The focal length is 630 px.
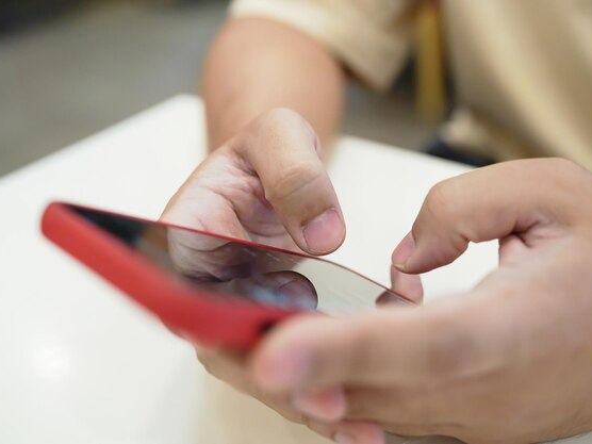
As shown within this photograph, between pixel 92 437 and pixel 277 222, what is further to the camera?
pixel 277 222

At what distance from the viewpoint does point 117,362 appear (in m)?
0.33

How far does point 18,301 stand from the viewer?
0.38 m

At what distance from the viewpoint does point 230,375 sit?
0.25 meters

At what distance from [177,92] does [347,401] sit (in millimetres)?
1651

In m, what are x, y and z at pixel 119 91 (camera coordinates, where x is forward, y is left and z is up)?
(1.78, 0.50, 0.37)

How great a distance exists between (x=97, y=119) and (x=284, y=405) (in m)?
1.52

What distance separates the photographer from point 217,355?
0.20 metres

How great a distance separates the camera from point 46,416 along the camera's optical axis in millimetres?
308

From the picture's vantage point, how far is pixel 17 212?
456 millimetres

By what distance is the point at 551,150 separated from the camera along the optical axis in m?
0.51

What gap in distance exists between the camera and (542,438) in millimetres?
271

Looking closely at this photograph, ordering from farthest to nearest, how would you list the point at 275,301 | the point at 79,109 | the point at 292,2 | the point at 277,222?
the point at 79,109, the point at 292,2, the point at 277,222, the point at 275,301

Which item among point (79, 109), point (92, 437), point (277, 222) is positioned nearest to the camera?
point (92, 437)

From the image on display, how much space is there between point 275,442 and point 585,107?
36 cm

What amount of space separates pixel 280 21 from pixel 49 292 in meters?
0.34

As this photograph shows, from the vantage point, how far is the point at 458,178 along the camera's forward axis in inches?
10.4

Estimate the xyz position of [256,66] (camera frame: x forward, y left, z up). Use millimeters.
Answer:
(514, 33, 128)

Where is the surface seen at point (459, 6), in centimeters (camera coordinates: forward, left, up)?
(54, -14, 18)

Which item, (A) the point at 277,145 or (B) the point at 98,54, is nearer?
(A) the point at 277,145

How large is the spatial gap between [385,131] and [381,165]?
106 cm

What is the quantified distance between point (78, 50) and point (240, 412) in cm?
198

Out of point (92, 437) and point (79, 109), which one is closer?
point (92, 437)
